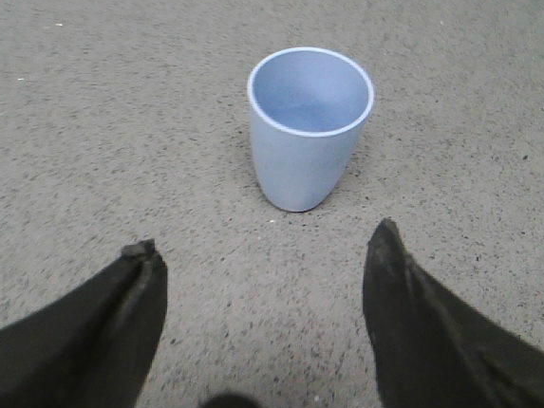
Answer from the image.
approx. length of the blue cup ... 11.6 cm
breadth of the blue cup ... 6.8 cm
